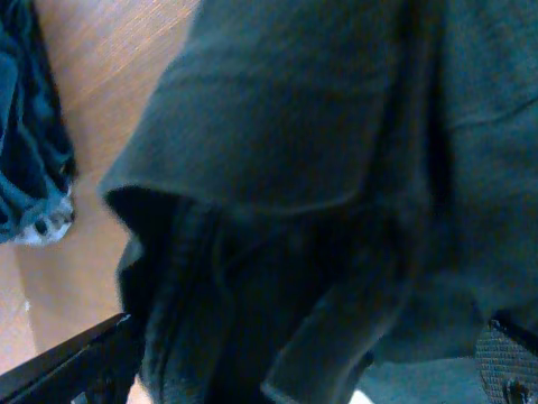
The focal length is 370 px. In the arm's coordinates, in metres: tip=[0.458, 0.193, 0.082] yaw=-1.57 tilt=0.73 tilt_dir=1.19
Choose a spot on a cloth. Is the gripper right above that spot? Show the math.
Cloth: at (11, 144)
Where the gripper would land: (438, 252)
Error right in the image ≈ -0.431 m
Error up in the image ≈ 0.042 m
Image right, in the arm's axes = (cos(yaw), sin(yaw)) = (cos(-1.57), sin(-1.57)) = (0.001, -1.000)
Image up, in the arm's axes = (-sin(yaw), cos(yaw)) = (1.000, 0.001)
Move = error right · image right + error up · image up = -0.431 · (0.001, -1.000) + 0.042 · (1.000, 0.001) = (0.042, 0.431) m
Target = tip + move = (0.458, 0.193) + (0.042, 0.431) = (0.500, 0.624) m
Distance to move = √(0.042² + 0.431²) = 0.433 m
Lined up (within 0.02 m)? 0.433 ≥ 0.02, so no
